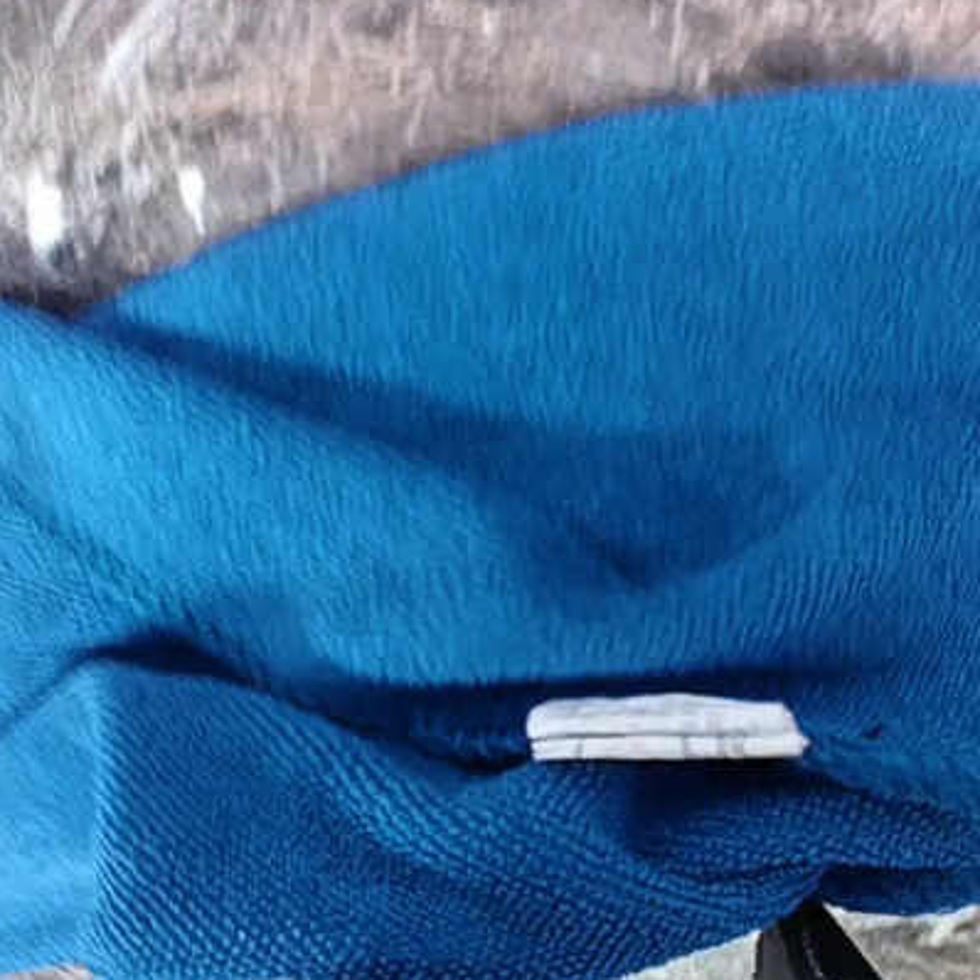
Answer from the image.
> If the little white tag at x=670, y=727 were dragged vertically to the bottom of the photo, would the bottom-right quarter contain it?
Yes.
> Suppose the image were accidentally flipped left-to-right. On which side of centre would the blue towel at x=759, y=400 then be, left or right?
Left.
